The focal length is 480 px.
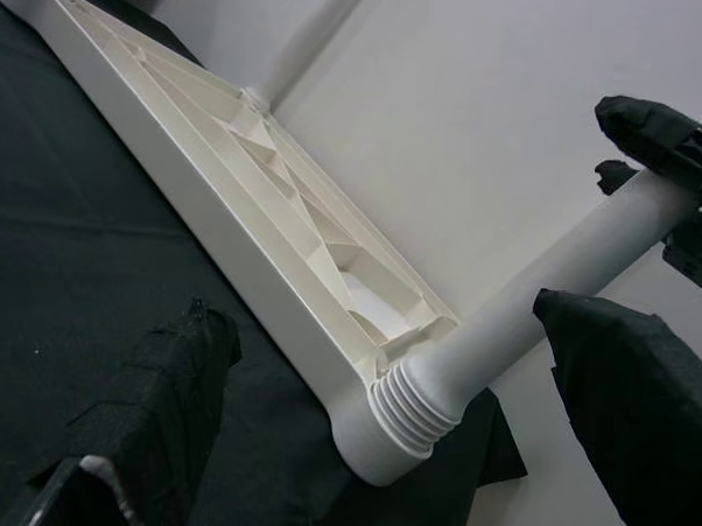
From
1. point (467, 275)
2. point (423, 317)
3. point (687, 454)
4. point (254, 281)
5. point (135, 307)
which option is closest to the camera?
point (687, 454)

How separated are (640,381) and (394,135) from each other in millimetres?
627

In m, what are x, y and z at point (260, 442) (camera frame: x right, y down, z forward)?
(-0.044, 0.088, 0.229)

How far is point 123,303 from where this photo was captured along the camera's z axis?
9.03 inches

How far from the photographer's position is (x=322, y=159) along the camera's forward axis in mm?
701

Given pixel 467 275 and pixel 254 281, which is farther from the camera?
pixel 467 275

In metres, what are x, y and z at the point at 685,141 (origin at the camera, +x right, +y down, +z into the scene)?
(0.159, -0.058, 0.221)

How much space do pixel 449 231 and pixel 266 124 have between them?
0.292 meters

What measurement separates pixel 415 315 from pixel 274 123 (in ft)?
1.186

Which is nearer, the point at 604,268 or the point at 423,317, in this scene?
the point at 604,268

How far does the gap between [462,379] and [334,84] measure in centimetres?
55.0

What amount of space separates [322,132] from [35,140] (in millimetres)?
462

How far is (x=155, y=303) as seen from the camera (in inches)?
9.78

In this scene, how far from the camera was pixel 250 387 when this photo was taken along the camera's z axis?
258mm

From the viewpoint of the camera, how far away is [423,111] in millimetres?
651

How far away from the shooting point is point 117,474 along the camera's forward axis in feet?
0.185

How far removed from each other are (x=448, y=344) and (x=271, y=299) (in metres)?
0.120

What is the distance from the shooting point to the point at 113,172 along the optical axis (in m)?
0.317

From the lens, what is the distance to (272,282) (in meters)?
0.316

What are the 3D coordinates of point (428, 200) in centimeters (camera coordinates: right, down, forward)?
(10.7, -8.6, 64.9)

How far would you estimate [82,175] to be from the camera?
28.7 cm

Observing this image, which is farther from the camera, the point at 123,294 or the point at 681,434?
the point at 123,294

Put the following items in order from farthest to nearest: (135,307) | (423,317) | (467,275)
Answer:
(467,275) → (423,317) → (135,307)
